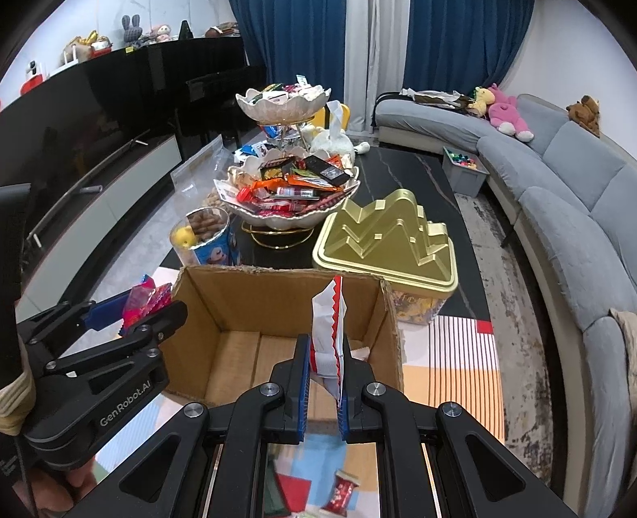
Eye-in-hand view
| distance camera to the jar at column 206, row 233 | 39 centimeters |
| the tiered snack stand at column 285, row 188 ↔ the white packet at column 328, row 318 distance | 36 centimeters |
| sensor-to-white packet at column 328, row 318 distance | 11 centimeters |
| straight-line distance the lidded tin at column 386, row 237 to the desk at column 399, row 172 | 53 centimeters |
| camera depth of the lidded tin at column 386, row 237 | 30 centimeters |
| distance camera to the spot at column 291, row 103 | 39 centimeters |
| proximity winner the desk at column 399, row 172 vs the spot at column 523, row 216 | The desk at column 399, row 172 |
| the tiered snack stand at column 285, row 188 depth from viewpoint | 43 centimeters |
